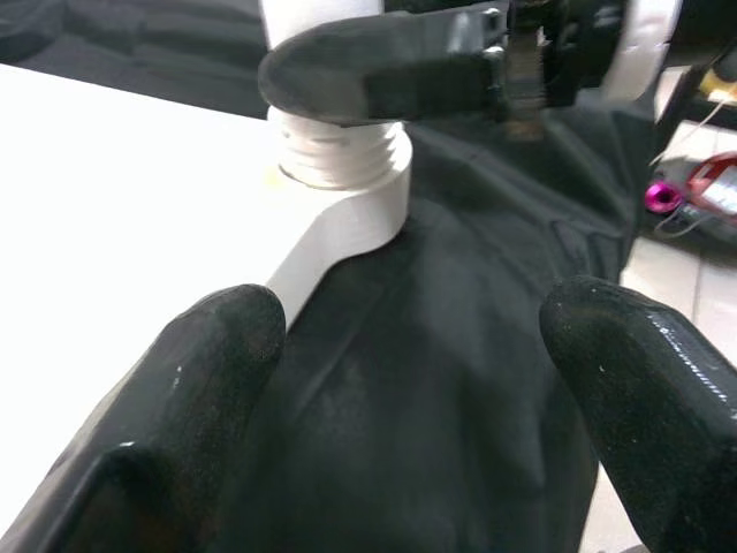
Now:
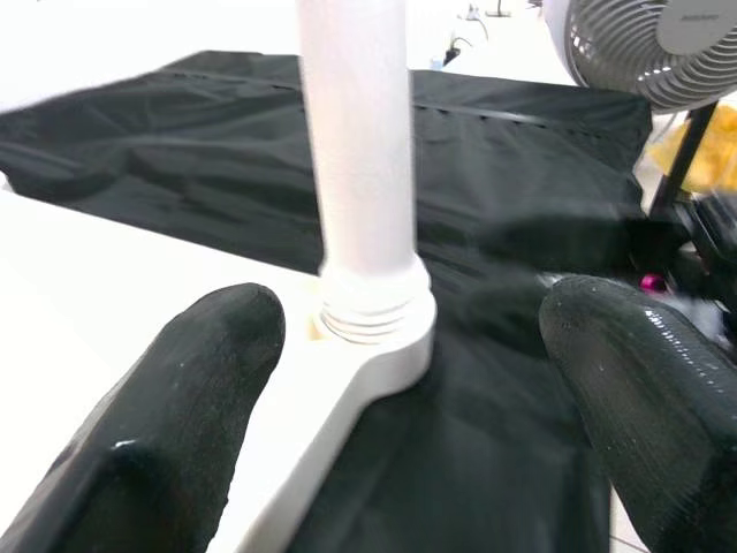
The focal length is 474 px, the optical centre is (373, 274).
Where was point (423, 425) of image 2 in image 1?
[396, 283]
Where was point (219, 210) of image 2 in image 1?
[171, 67]
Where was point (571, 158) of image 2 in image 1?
hidden
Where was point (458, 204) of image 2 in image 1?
hidden
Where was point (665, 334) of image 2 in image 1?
on the gripper
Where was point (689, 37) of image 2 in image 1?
out of view
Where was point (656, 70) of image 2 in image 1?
out of view
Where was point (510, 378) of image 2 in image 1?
[497, 233]
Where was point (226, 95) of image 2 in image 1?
out of view
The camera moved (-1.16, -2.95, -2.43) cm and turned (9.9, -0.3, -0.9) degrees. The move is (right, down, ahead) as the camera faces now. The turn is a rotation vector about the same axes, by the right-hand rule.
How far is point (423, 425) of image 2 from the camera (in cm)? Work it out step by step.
In image 1: (396, 283)
Lens distortion: small
Without the rotation = (396, 283) rotated by (-9.9, 0.3, 0.9) degrees = (398, 366)
Disparity in y = 366 - 425 = -59 px
Pixels from centre = 366 - 274 = 92 px
Depth = (focal length × move down - pixels from centre × move ahead) / disparity = (474 × (-2.95) - 92 × (-2.43)) / (-59) = (-1398.3 - (-223.56)) / (-59) = -1174.74 / (-59) = 19.9 cm
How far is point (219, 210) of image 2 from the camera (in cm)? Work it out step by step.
In image 1: (171, 67)
Lens distortion: small
Without the rotation = (171, 67) rotated by (-9.9, 0.3, 0.9) degrees = (188, 156)
Disparity in y = 156 - 210 = -54 px
Pixels from centre = 156 - 274 = -118 px
Depth = (focal length × move down - pixels from centre × move ahead) / disparity = (474 × (-2.95) - (-118) × (-2.43)) / (-54) = (-1398.3 - 286.74) / (-54) = -1685.04 / (-54) = 31.2 cm
